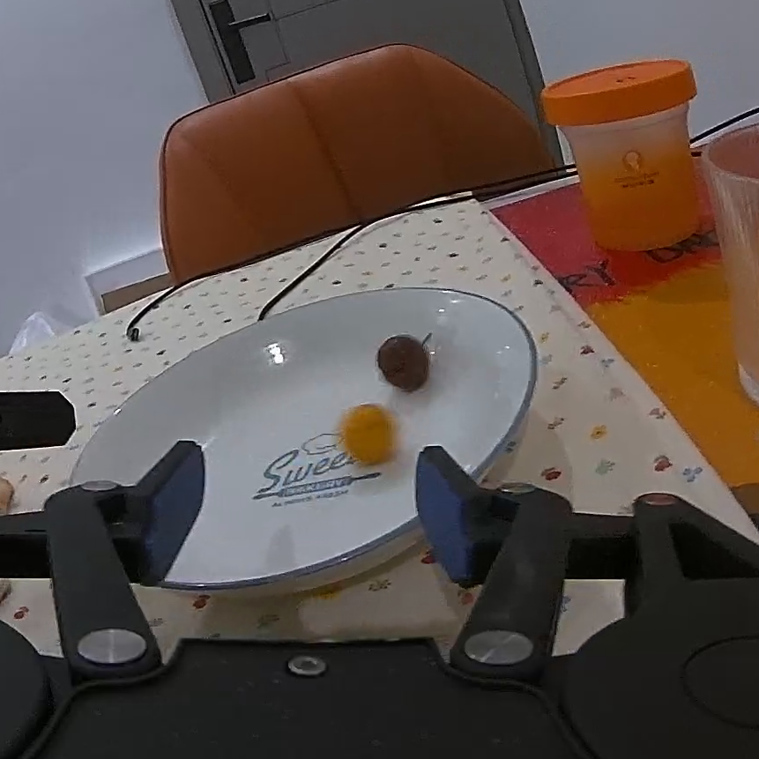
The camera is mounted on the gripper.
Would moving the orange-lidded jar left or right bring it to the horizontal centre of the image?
Left
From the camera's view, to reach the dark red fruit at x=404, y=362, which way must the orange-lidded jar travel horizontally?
Left
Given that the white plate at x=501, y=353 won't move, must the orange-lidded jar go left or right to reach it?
Left
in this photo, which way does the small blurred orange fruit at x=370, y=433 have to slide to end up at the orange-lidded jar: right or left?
Right
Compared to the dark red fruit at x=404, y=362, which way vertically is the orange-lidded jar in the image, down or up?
Up
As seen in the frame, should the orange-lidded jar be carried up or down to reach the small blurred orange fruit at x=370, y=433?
Down
